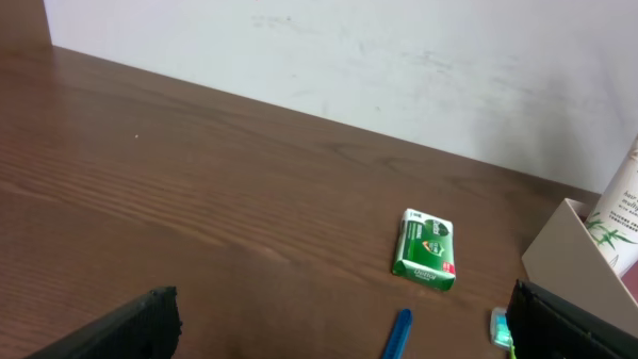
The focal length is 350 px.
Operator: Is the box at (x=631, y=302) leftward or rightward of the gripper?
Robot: right
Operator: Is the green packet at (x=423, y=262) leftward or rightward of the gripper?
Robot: right
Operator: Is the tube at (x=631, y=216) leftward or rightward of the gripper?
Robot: right
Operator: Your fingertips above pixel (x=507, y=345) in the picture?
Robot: yes
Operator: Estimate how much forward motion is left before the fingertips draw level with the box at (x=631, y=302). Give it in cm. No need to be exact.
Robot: 11
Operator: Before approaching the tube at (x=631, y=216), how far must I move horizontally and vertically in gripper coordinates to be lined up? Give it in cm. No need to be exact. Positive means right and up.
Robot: [25, -9]
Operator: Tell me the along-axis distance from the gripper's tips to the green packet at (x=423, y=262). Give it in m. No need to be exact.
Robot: 0.19
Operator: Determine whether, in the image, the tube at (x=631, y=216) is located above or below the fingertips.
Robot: above
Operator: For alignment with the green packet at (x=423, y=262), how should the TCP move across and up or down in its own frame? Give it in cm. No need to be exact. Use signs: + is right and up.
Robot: [8, -14]
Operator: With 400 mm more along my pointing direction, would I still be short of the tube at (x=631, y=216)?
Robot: no
